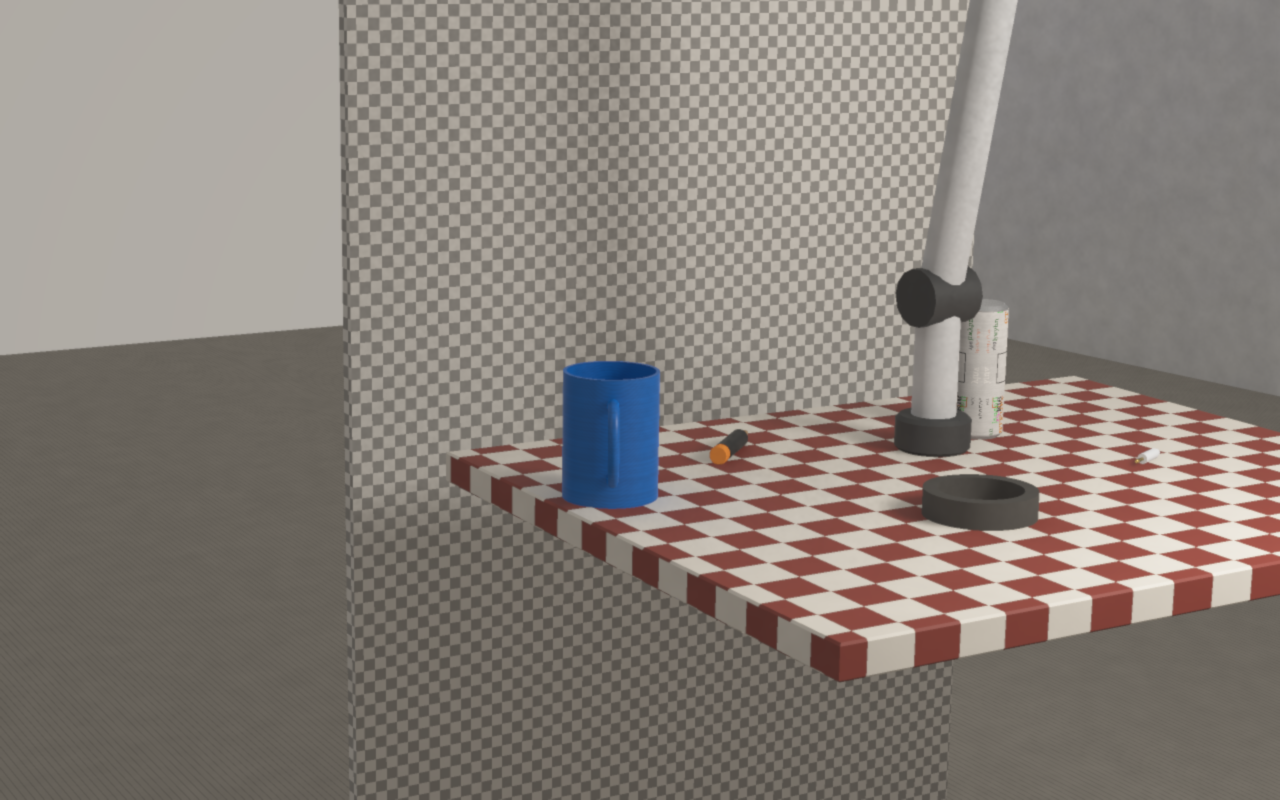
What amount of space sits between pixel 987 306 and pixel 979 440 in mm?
134

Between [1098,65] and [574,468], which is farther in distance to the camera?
[1098,65]

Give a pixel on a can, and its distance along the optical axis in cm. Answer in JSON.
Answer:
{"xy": [983, 369], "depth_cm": 218.0}

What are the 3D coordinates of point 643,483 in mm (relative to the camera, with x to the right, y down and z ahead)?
(3, 73, 1932)

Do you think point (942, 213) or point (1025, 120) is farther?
point (1025, 120)

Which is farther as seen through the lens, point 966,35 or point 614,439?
point 966,35

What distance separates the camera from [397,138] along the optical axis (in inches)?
88.44

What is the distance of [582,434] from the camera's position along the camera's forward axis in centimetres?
191.8

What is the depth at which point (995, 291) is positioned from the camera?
6606mm

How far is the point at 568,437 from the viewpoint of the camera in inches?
76.08

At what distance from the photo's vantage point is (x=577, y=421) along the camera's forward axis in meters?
1.919

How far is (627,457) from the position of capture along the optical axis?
1918 mm

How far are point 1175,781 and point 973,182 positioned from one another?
1.476 m

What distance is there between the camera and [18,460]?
4977mm

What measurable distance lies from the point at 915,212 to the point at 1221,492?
0.696 m

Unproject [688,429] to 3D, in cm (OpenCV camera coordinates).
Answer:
(4.9, 3.0, 222.3)

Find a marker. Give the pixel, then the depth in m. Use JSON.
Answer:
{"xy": [728, 446], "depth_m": 2.090}

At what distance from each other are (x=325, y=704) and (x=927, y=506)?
179.5cm

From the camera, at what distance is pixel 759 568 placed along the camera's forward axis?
1.758 m
